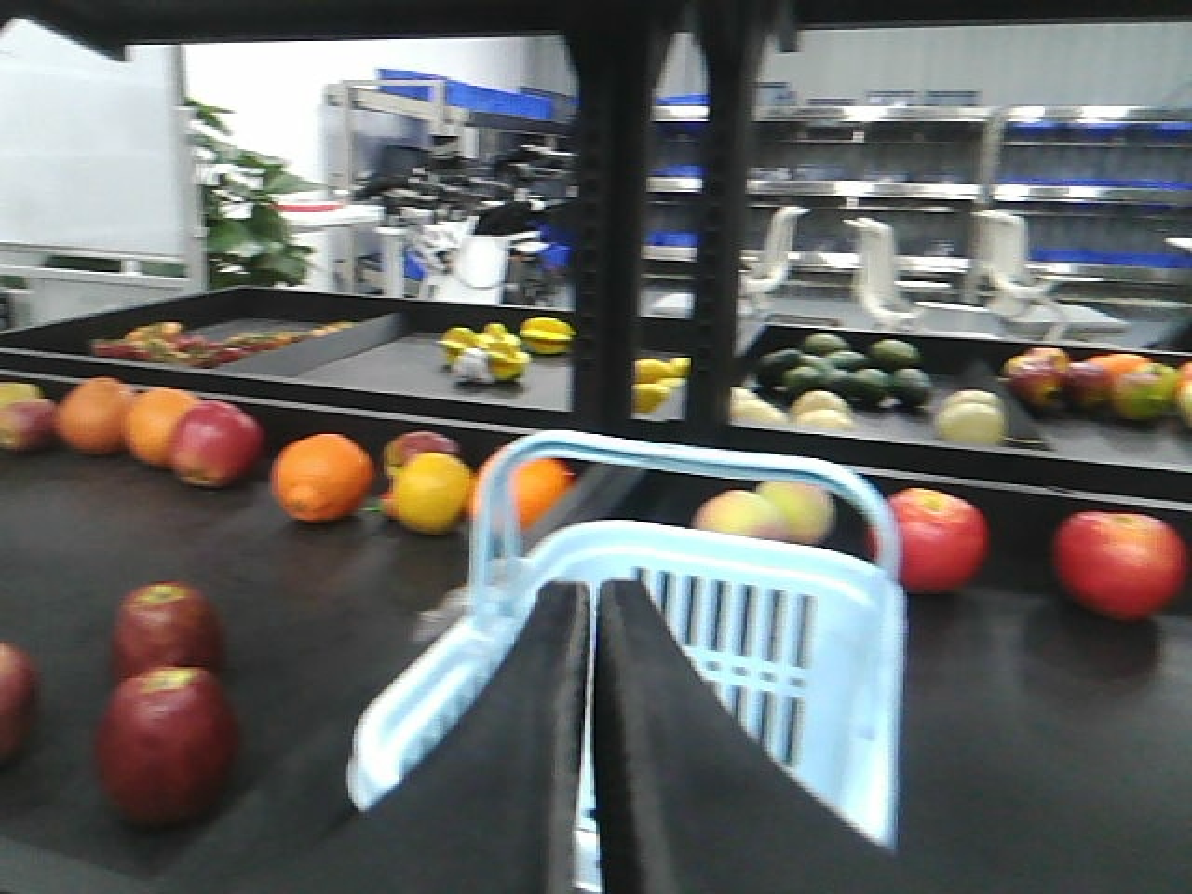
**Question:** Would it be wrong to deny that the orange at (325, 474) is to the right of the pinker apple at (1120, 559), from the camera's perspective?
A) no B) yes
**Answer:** A

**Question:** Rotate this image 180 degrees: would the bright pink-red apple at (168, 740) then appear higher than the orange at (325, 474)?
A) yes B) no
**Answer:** A

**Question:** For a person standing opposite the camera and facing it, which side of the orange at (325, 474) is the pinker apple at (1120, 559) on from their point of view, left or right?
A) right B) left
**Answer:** B

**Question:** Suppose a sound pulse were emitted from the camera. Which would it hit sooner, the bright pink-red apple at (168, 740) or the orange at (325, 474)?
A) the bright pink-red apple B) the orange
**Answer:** A

